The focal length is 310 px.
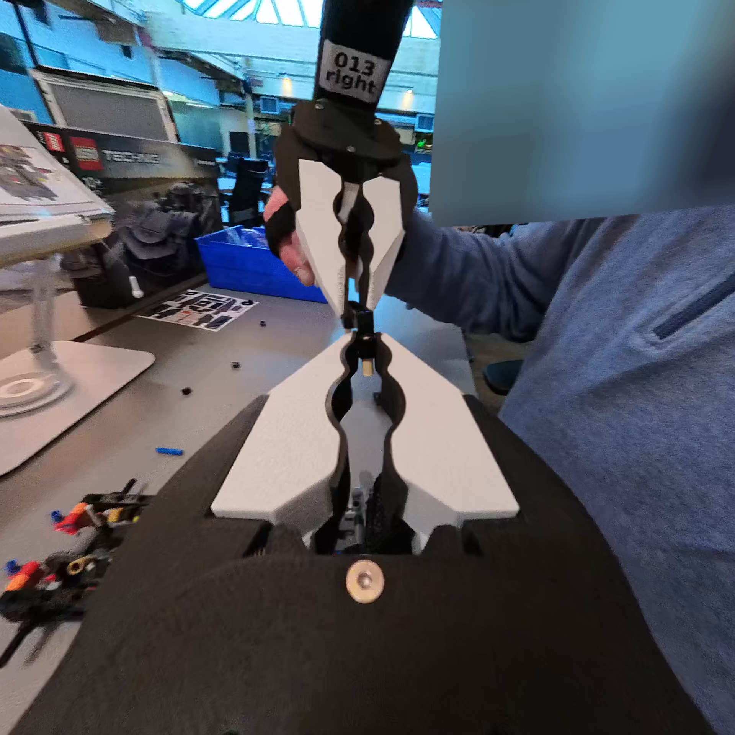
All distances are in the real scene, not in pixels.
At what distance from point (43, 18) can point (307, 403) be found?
832.1cm

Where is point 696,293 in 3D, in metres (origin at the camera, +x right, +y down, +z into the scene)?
(0.189, -0.042, 0.177)

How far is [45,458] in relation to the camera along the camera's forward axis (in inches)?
11.23

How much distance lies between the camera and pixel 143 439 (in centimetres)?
31.7

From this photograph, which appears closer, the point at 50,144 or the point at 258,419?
the point at 258,419

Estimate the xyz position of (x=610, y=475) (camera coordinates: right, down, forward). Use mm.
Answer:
(164, 73, 208)

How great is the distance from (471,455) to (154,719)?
0.07 meters

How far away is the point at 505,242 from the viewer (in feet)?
1.33

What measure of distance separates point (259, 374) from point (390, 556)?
0.41 metres

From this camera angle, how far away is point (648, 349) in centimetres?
20.3

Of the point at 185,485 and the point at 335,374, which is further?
the point at 335,374

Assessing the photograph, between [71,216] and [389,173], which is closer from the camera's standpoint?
[389,173]

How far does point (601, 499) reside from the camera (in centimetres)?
21.0

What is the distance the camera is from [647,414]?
7.81 inches

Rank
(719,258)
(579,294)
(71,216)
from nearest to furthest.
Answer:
(719,258) → (579,294) → (71,216)

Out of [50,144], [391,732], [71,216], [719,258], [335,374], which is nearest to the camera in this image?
[391,732]

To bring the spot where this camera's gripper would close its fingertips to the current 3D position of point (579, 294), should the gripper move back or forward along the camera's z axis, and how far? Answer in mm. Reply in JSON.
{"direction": "forward", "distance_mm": 107}

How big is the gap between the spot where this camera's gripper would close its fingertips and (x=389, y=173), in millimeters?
123

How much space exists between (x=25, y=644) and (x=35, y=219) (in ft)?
1.14

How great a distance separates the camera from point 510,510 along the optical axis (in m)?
0.06

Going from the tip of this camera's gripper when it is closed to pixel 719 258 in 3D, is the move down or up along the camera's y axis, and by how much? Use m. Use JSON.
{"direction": "up", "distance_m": 0.044}

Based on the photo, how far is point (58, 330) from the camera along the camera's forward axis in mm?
472

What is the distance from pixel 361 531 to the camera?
24.0 cm

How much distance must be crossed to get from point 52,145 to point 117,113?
475 millimetres

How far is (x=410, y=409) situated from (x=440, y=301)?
0.33 meters

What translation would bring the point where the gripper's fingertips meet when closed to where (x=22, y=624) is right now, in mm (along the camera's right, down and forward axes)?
(-197, 163, 25)

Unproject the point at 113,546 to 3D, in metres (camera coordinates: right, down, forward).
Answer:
(-0.170, 0.120, 0.206)
